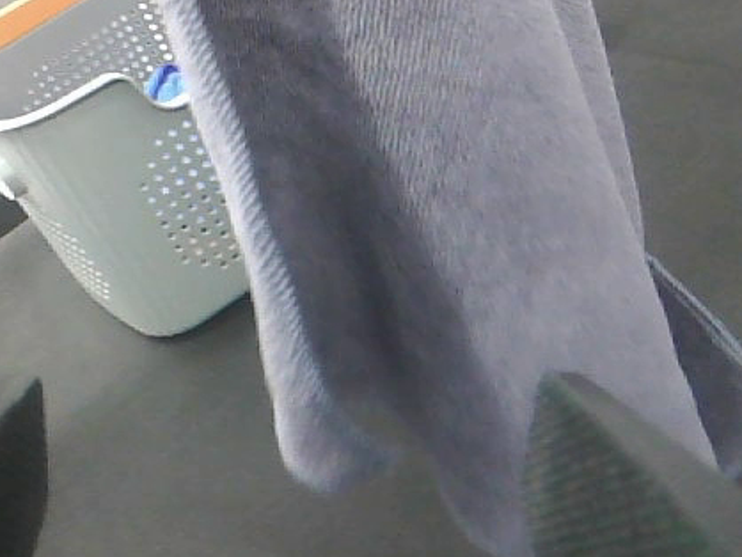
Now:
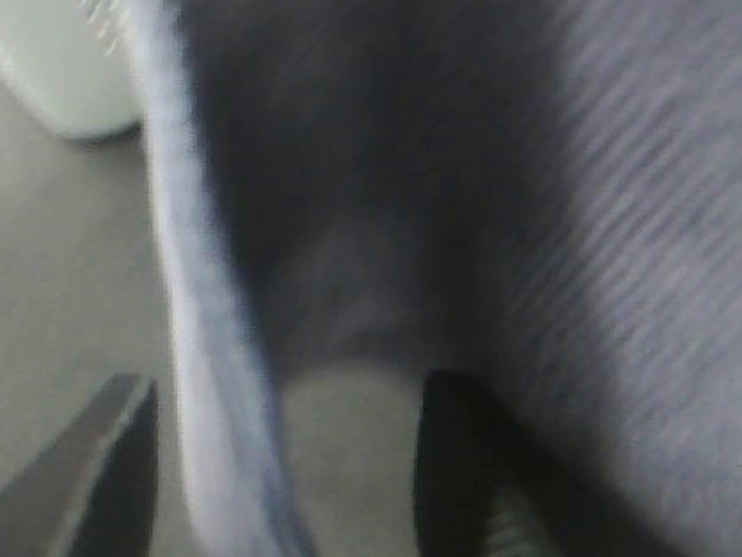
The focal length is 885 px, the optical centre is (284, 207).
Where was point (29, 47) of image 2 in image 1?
[125, 267]
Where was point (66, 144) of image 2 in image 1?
[153, 344]
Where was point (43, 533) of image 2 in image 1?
on the gripper
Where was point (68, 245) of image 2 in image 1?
[164, 419]
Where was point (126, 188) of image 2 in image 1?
[206, 370]
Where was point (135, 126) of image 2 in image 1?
[207, 322]
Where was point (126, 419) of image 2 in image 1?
on the gripper
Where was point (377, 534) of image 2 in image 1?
out of view
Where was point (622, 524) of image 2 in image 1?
on the gripper
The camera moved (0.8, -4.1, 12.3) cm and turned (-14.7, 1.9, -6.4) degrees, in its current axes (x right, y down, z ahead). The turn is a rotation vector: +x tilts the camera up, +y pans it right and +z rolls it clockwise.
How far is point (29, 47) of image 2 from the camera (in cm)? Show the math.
Match in image 1: (125, 267)
Lens distortion: small
Without the rotation = (125, 267) rotated by (14.7, -1.9, 6.4) degrees = (98, 17)
Shift in x = 98 - 29 = 69 px
Pixels from centre = 98 - 284 = -186 px
Depth = (focal length * move right - pixels from centre * move ahead) / shift = (885 * 0.8 - (-186) * 12.3) / 69 = (708 - (-2287.8)) / 69 = 2995.8 / 69 = 43.4 cm
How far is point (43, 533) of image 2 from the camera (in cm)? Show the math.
Match in image 1: it moves with the camera, so can't triangulate
Depth: about 7.7 cm
